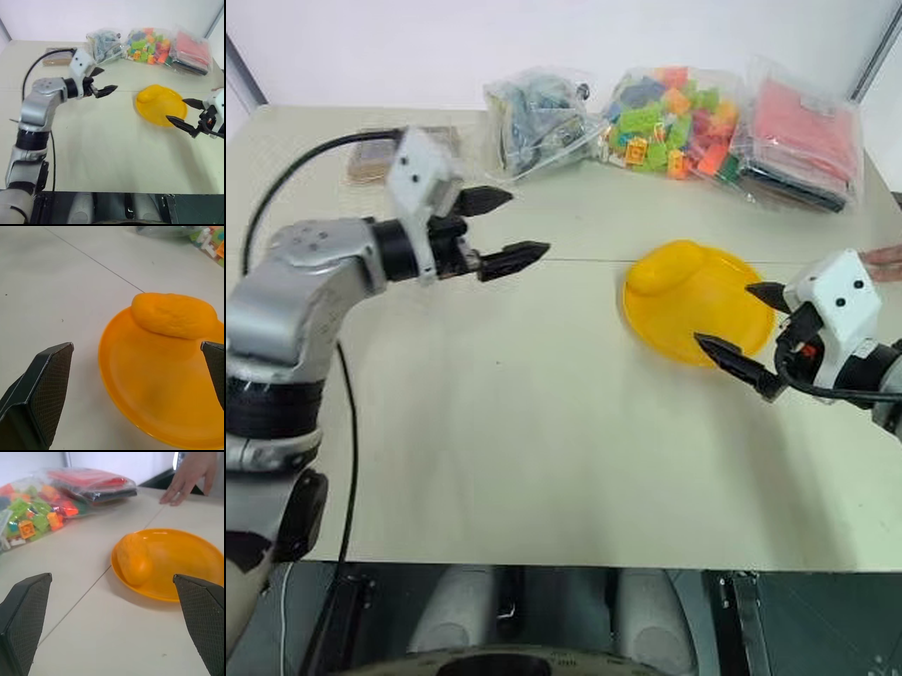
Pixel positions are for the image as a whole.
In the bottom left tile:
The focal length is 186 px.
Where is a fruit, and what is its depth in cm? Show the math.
Location: (134, 561)
Endpoints: (118, 563), (149, 555)
Span in the image = sqrt((149 - 118)^2 + (563 - 555)^2) = 32 px
Real span ≈ 5.1 cm
Depth = focal length * real span / span in the image = 186 * 5.1 / 32 = 29.6 cm
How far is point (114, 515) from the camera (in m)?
0.514
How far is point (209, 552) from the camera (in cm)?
34.1
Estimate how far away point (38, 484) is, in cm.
58.5
